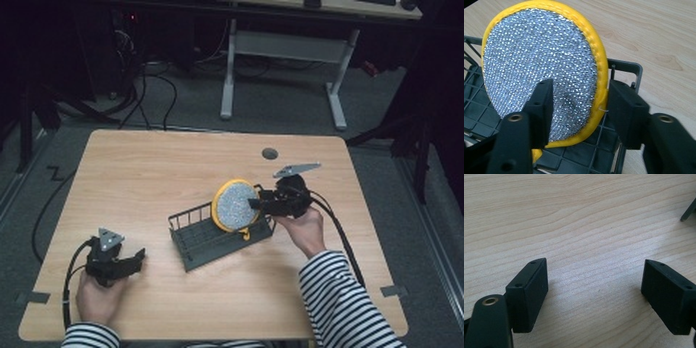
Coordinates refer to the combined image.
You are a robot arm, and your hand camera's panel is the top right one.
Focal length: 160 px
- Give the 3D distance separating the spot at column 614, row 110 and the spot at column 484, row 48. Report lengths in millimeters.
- 111 mm
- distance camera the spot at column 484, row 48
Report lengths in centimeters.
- 12.1 cm
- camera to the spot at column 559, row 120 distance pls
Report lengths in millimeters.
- 117 mm
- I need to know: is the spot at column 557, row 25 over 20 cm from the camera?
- no
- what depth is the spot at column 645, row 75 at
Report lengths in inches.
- 9.1 in
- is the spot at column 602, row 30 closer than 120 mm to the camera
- no
